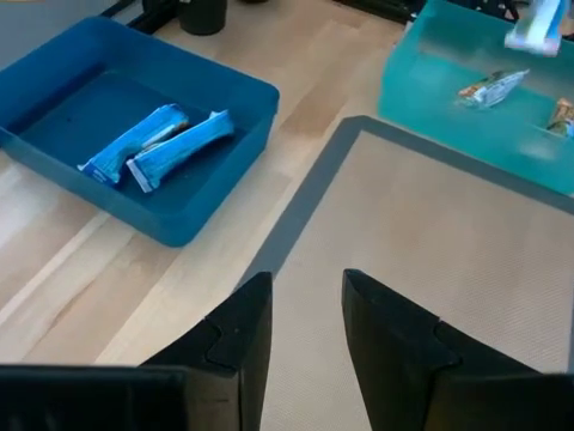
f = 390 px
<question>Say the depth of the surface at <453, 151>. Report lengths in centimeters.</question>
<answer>About 46.2 cm.</answer>
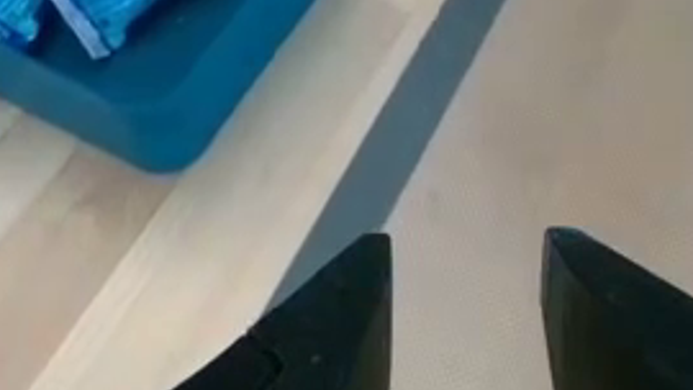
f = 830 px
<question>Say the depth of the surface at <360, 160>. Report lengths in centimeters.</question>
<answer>About 36.4 cm.</answer>
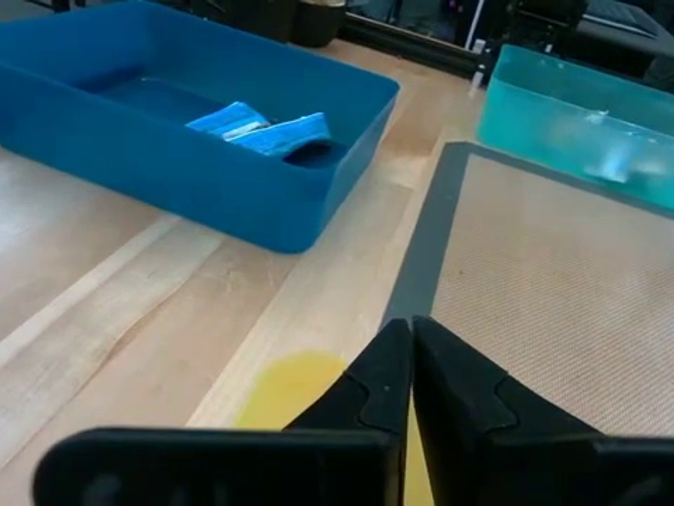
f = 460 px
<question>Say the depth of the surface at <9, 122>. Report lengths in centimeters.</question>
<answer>About 29.8 cm.</answer>
